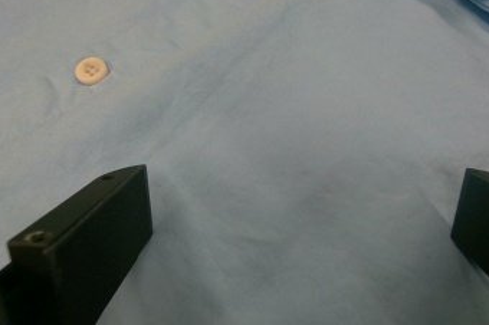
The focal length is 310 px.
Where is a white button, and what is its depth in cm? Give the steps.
Pixel: (91, 71)
Endpoints: (77, 77), (105, 63)
Span in the image = sqrt((105 - 77)^2 + (77 - 63)^2) = 31 px
True span: about 1.2 cm
Depth = focal length * true span / span in the image = 310 * 1.2 / 31 = 12.0 cm
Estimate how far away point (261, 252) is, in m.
0.09
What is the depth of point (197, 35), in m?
0.13
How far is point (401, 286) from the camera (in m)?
0.09
